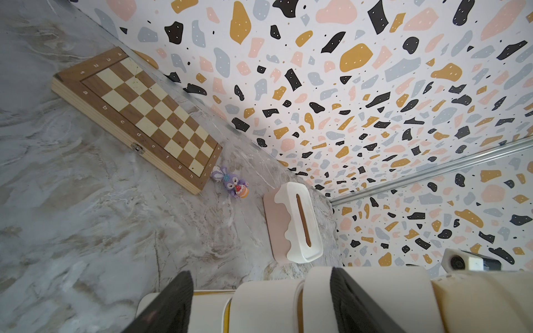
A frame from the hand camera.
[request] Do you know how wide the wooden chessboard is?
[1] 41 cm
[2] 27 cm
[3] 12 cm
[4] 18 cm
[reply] 3
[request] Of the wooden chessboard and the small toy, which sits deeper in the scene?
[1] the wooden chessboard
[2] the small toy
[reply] 2
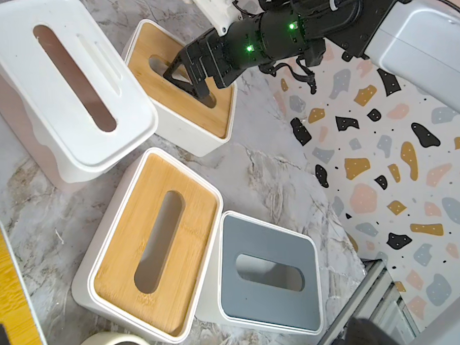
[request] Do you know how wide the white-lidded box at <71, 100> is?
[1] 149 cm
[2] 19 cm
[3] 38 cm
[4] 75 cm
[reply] 2
